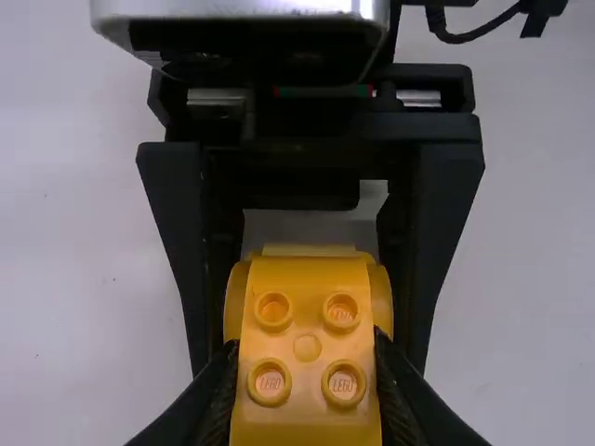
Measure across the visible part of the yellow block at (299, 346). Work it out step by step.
True size ≈ 3.2 cm
Opposite edges: (240, 346), (373, 346)
Apparent size = 373 - 240 = 133 px
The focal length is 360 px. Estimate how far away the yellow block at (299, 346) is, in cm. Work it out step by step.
Depth = focal length · true size / apparent size = 360 · 3.2 / 133 = 8.7 cm
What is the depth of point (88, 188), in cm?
17.9
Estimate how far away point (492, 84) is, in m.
0.224
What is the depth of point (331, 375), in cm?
8.2
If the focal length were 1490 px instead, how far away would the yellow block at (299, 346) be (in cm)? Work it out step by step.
Depth = focal length · true size / apparent size = 1490 · 3.2 / 133 = 35.8 cm
